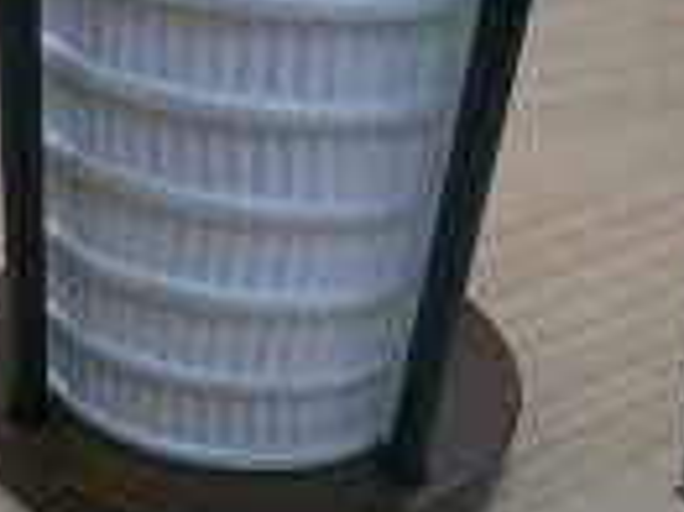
> How far away does point (x=279, y=399) sit from the point where this was shot?
17.9 cm
> What is the range offset of point (x=498, y=201) behind point (x=342, y=44)?
16.3 cm
> How far does point (x=326, y=169) lie from the point of view of this shot?
16.2 cm
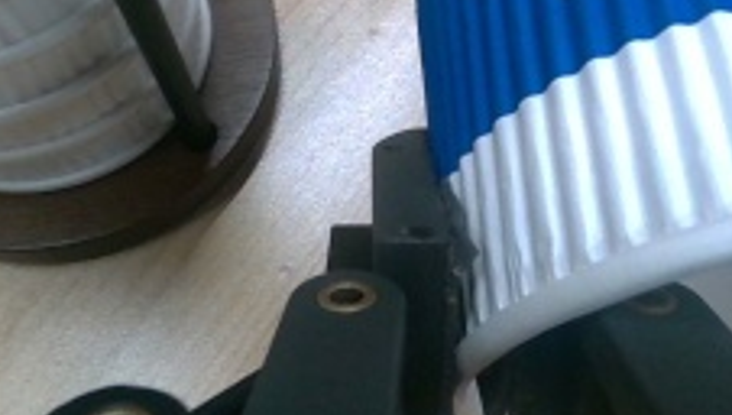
> How far away does point (x=325, y=4) sit from the point where this was shot?
19.6 cm
> What is the range offset of point (x=380, y=11) behind point (x=675, y=312)?
12.4 cm
> How far does point (x=487, y=50) lie from the point of view of this shot?
9.2 cm
